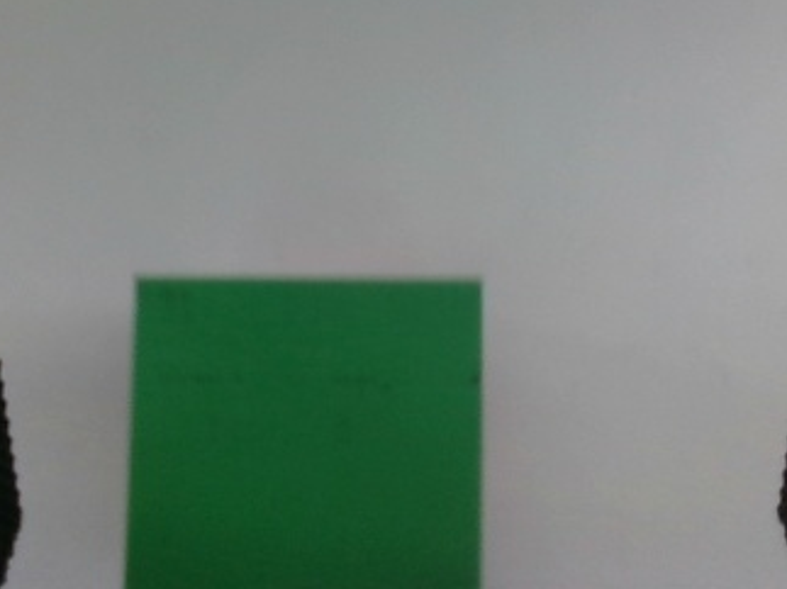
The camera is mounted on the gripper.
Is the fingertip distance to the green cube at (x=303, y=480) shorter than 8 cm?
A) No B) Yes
B
